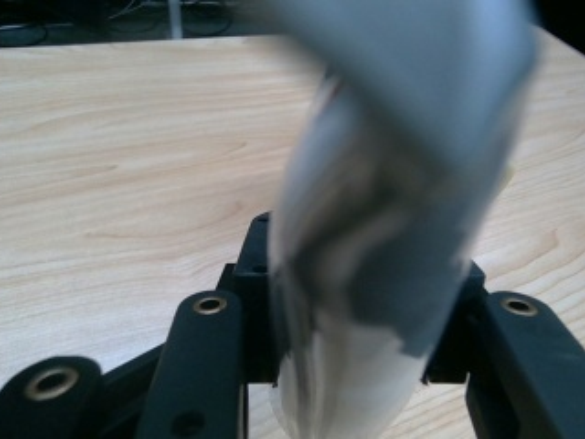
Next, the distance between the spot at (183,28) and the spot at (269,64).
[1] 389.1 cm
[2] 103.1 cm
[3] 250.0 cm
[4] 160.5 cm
4
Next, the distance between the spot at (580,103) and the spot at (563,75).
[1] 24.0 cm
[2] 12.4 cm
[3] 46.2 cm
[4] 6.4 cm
4
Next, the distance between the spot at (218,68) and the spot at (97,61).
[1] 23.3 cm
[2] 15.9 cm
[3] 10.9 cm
3
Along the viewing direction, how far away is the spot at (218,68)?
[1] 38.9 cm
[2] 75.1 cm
1
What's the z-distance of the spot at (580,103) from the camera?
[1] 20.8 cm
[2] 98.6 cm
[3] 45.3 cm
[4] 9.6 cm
3
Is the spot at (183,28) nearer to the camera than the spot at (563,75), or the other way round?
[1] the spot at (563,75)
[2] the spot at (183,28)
1
